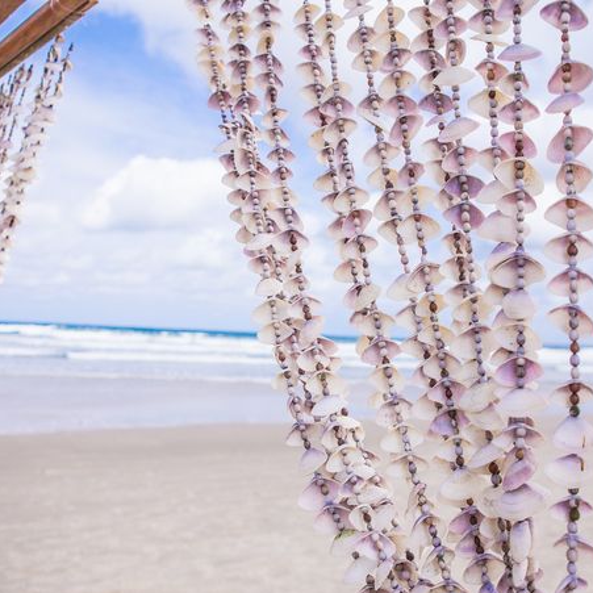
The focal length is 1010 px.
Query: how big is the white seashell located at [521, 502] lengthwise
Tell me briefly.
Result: Roughly 1.5 inches.
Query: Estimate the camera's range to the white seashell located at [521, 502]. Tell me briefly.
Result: Approximately 29.4 inches.
